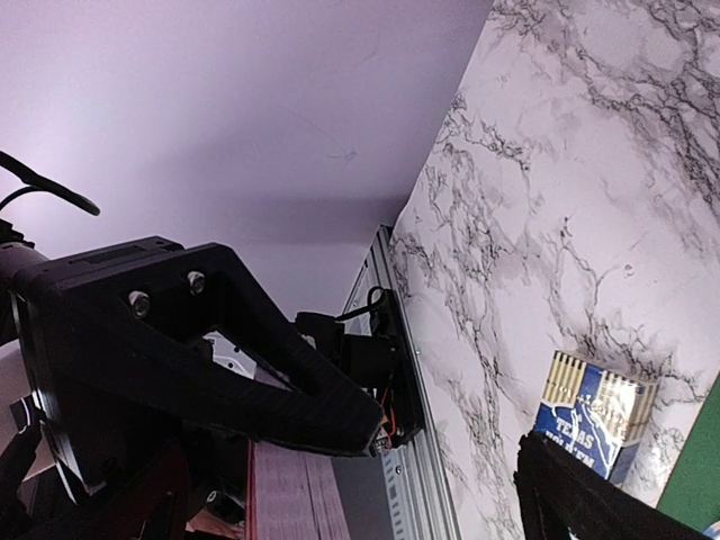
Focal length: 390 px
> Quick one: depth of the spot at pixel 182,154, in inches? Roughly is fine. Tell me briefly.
The range from the camera to the spot at pixel 182,154 is 19 inches.
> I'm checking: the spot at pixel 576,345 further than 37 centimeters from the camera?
no
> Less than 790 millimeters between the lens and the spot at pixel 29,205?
yes
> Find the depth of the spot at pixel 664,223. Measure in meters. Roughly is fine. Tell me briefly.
In this image, the depth of the spot at pixel 664,223 is roughly 0.16 meters.
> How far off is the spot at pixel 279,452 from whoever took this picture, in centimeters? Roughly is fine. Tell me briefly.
The spot at pixel 279,452 is at a depth of 7 centimeters.
